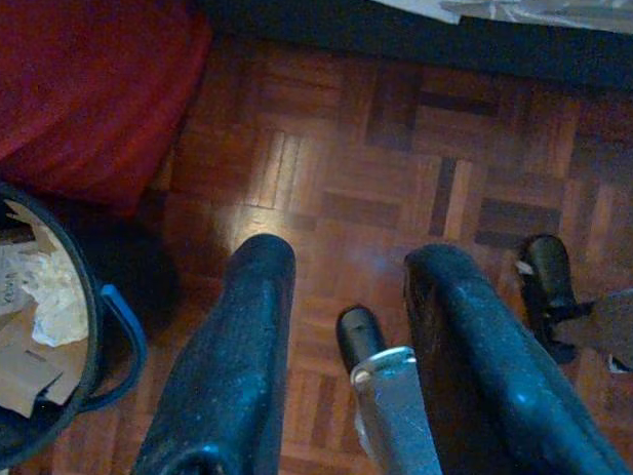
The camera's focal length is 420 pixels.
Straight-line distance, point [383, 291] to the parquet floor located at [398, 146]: 228 millimetres.
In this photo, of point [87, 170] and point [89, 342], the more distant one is point [87, 170].
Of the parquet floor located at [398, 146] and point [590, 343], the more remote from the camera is the parquet floor located at [398, 146].
